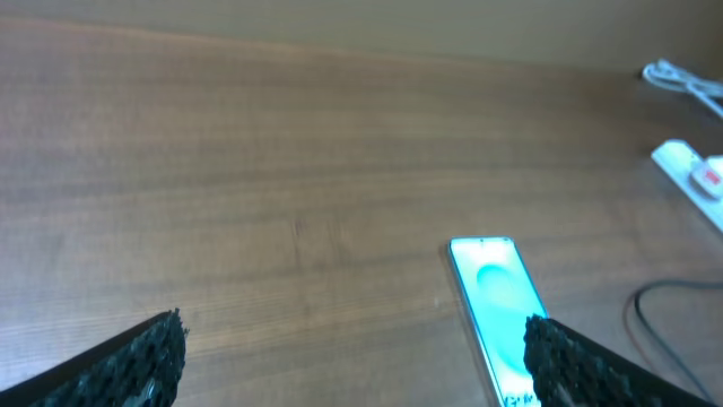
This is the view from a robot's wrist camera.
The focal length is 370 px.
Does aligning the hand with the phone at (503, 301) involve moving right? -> yep
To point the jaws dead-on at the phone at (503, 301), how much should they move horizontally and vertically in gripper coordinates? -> 0.117 meters to the right; 0.133 meters down
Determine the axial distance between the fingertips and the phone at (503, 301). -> around 0.166 meters
